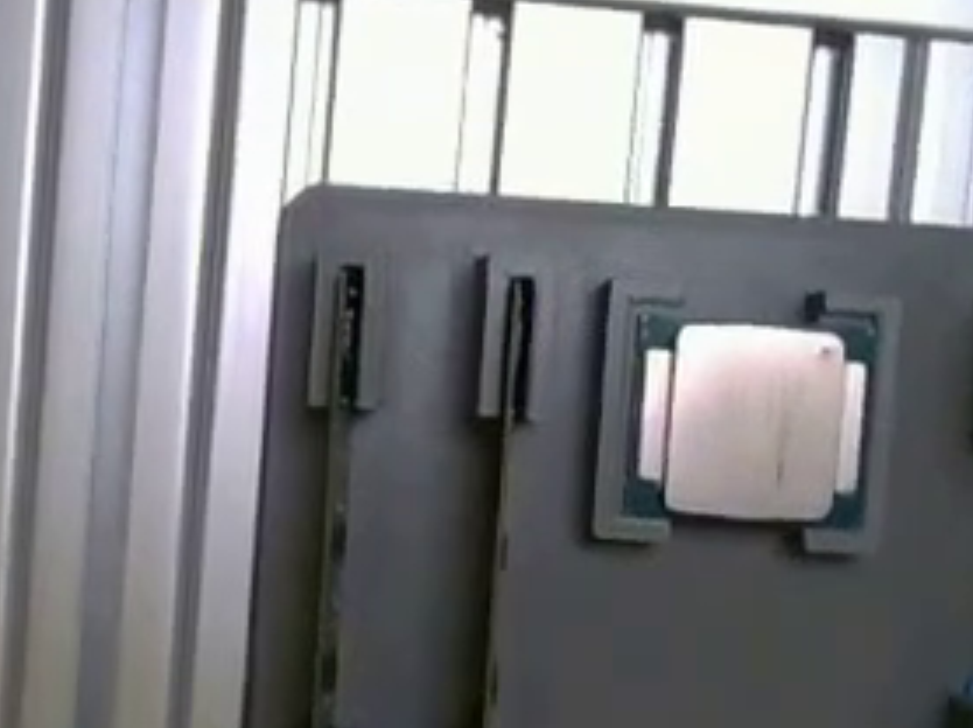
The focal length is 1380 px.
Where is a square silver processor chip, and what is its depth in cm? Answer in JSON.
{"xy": [747, 421], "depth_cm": 30.1}
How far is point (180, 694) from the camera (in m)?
0.328
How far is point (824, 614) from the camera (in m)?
0.318
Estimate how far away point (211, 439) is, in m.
0.324
